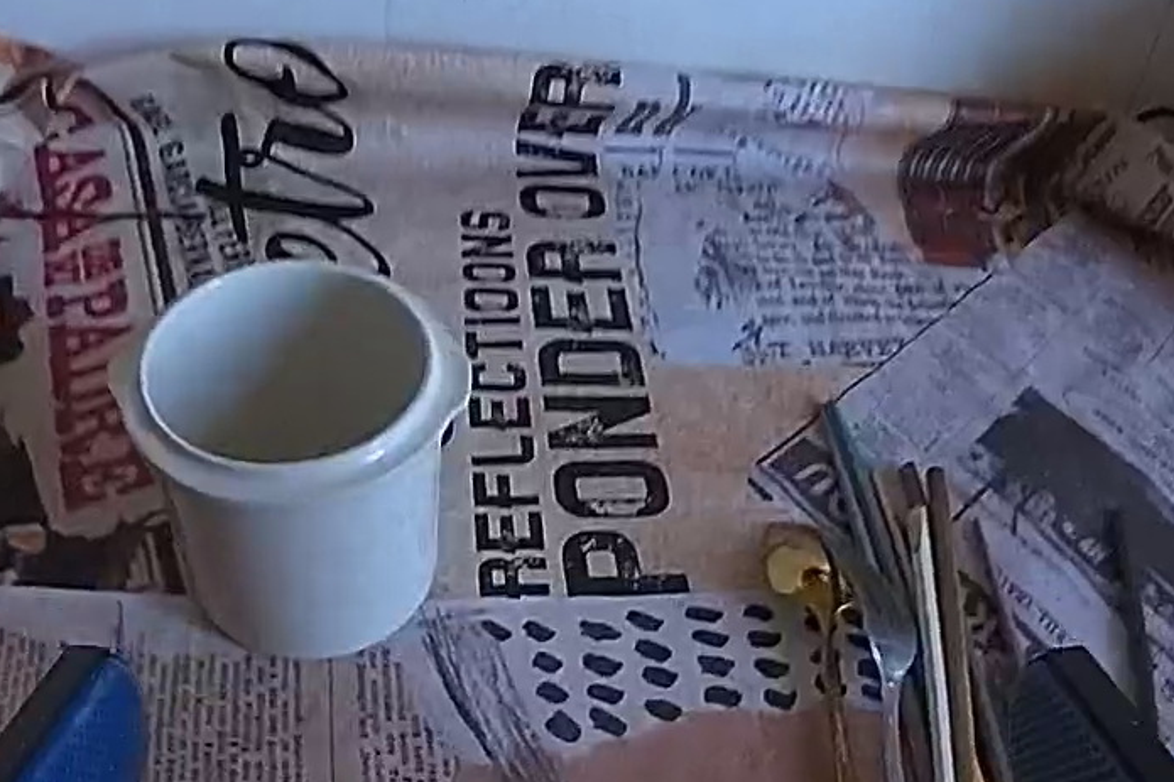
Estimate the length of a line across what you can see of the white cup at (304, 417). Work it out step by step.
Actual size ≈ 11.7 cm
Edge pixels: (245, 268), (389, 632)
Size in the image = √((389 - 245)² + (632 - 268)²) = 391 px
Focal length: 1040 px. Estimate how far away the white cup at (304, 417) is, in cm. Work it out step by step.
Distance from the camera = focal length · actual size / size in the image = 1040 · 11.7 / 391 = 31.1 cm
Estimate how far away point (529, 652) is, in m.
0.318
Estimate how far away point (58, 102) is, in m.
0.427
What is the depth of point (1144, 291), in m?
0.506
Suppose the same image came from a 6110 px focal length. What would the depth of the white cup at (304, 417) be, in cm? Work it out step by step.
Distance from the camera = focal length · actual size / size in the image = 6110 · 11.7 / 391 = 182.8 cm
